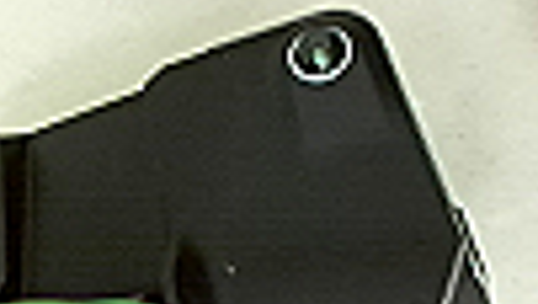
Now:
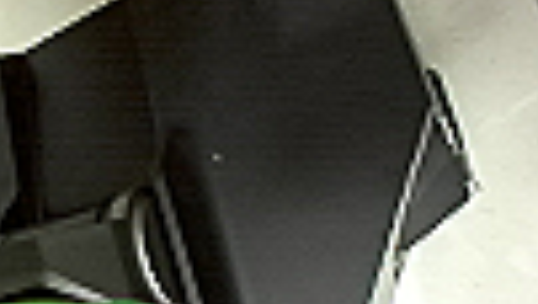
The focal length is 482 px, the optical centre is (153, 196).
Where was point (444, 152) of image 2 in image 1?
[472, 292]
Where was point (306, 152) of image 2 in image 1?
[327, 276]
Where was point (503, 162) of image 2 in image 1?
[502, 296]
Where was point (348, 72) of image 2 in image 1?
[373, 199]
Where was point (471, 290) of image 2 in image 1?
out of view
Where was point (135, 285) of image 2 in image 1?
out of view
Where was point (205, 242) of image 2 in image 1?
out of view
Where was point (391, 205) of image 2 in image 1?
out of view
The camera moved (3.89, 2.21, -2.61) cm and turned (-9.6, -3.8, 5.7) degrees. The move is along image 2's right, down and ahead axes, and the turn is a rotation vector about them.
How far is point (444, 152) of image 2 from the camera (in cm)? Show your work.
In image 1: (472, 292)
Lens distortion: small
Without the rotation = (472, 292) rotated by (9.6, 3.8, -5.7) degrees = (519, 178)
Disparity in x = 519 - 444 = 75 px
Pixels from centre = 519 - 153 = 366 px
Depth = (focal length * move right - pixels from centre * move ahead) / disparity = (482 * 3.89 - 366 * (-2.61)) / 75 = (1874.98 - (-955.26)) / 75 = 2830.24 / 75 = 37.7 cm
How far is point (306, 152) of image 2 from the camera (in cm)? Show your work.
In image 1: (327, 276)
Lens distortion: small
Without the rotation = (327, 276) rotated by (9.6, 3.8, -5.7) degrees = (365, 176)
Disparity in x = 365 - 306 = 59 px
Pixels from centre = 365 - 153 = 212 px
Depth = (focal length * move right - pixels from centre * move ahead) / disparity = (482 * 3.89 - 212 * (-2.61)) / 59 = (1874.98 - (-553.32)) / 59 = 2428.3 / 59 = 41.2 cm
